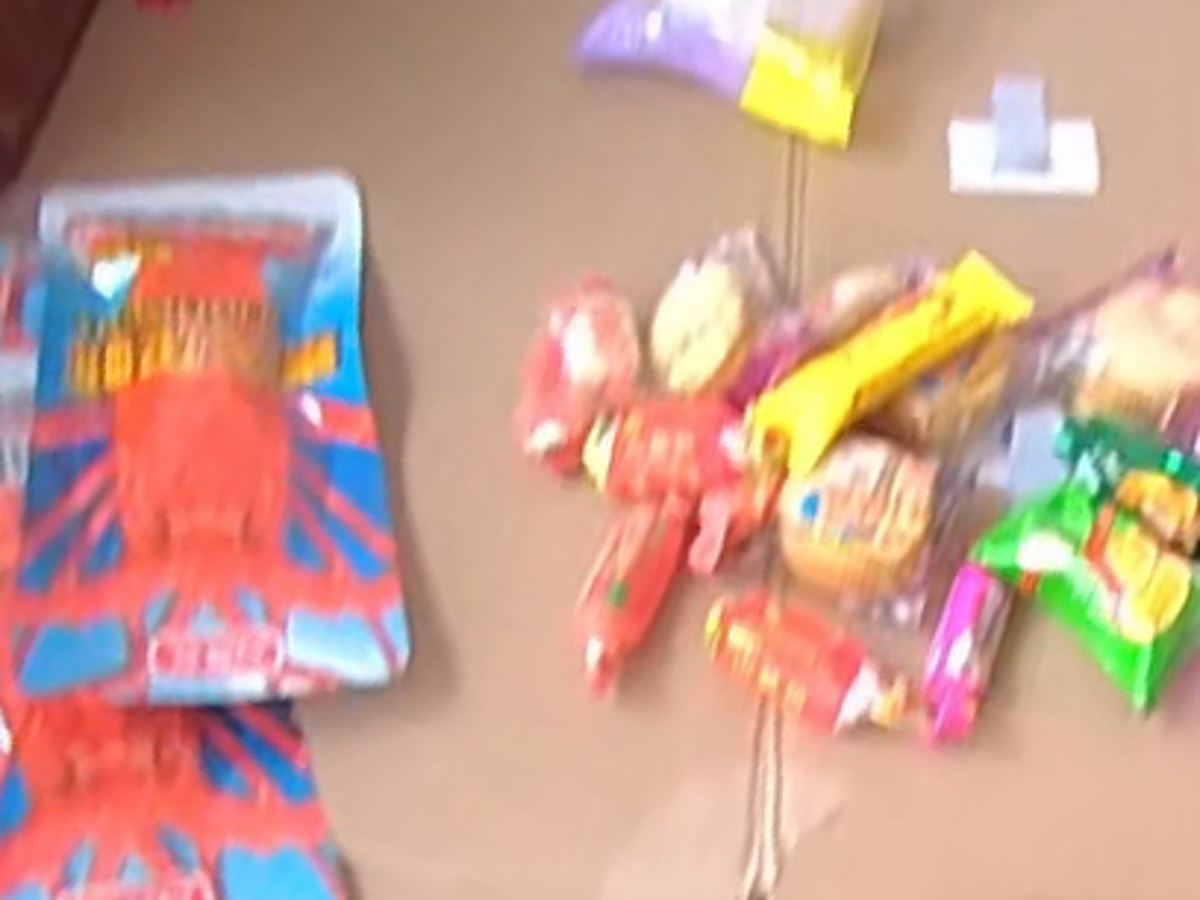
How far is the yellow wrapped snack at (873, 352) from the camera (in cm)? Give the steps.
Opposite edges: (752, 455), (1008, 276)
Physical size ≈ 8.6 cm
Apparent size = √((1008 − 752)² + (455 − 276)²) = 312 px
Focal length ≈ 1640 px
Distance = focal length × physical size / apparent size = 1640 × 8.6 / 312 = 45.2 cm
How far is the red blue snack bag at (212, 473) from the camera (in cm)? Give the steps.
Opposite edges: (212, 179), (212, 706)
Physical size ≈ 15.3 cm
Apparent size = 706 − 179 = 527 px
Distance = focal length × physical size / apparent size = 1640 × 15.3 / 527 = 47.6 cm
